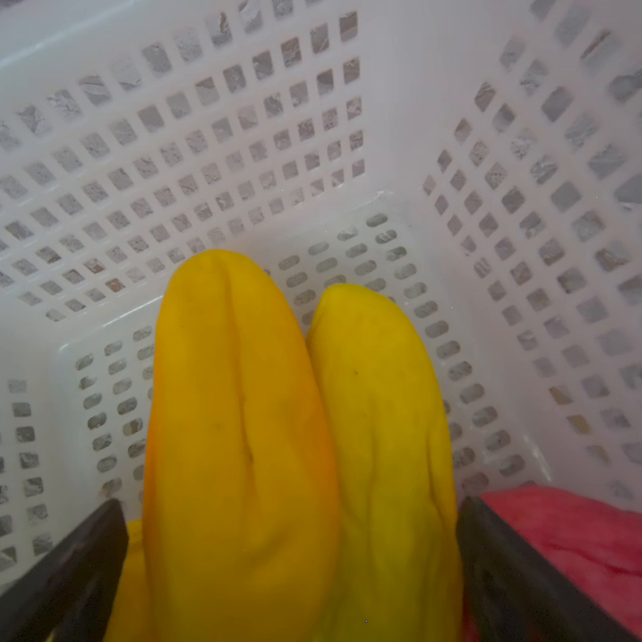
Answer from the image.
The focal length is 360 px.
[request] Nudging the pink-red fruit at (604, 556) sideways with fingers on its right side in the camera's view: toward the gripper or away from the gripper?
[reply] toward the gripper
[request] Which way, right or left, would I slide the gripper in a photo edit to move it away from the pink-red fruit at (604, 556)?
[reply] left
